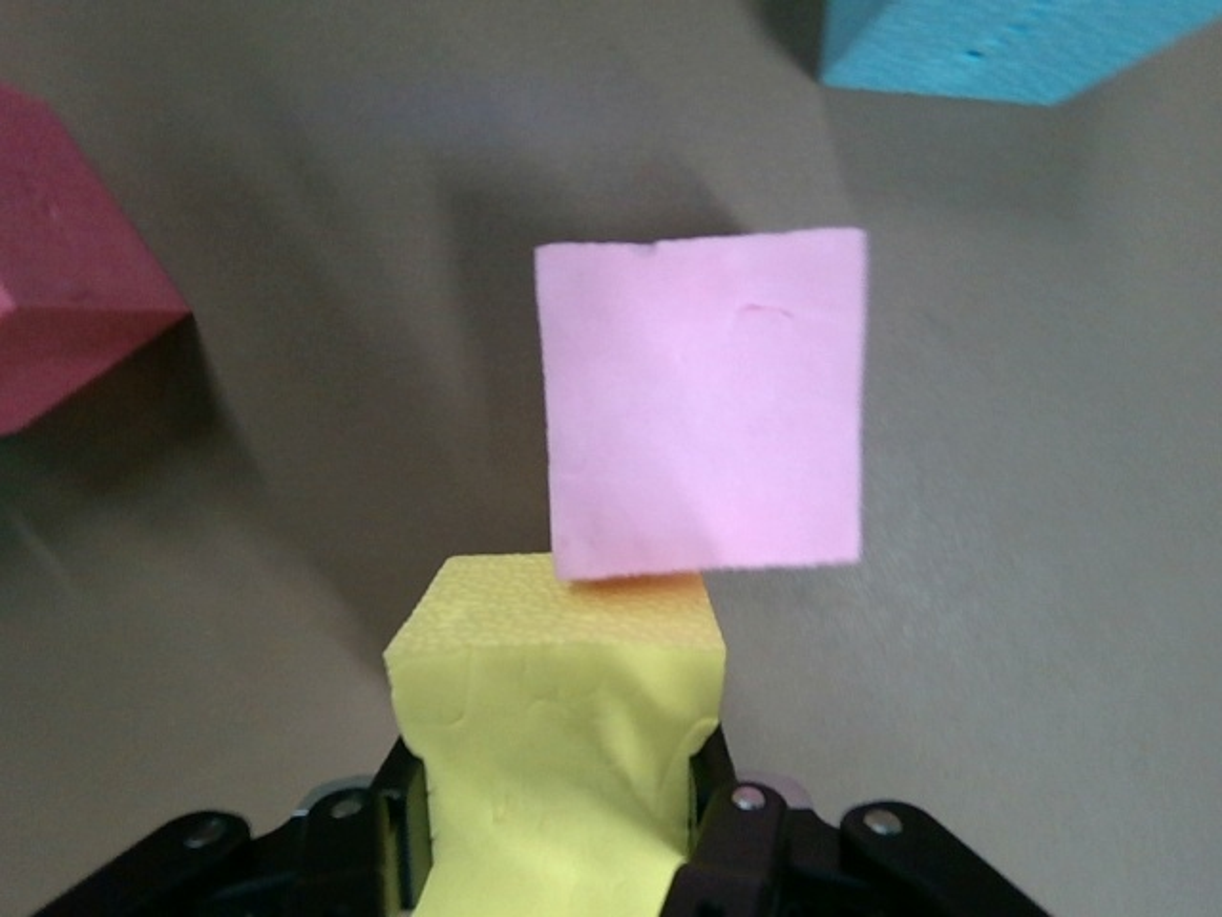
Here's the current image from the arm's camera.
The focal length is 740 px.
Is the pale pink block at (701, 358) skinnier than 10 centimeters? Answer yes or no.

Yes.

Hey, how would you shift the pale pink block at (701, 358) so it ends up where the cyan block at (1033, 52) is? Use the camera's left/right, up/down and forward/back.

Right by 7.2 centimeters, then up by 6.7 centimeters, then forward by 1.9 centimeters.

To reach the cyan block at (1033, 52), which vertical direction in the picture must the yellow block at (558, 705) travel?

Up.

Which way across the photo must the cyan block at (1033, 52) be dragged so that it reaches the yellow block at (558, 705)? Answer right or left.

Left.

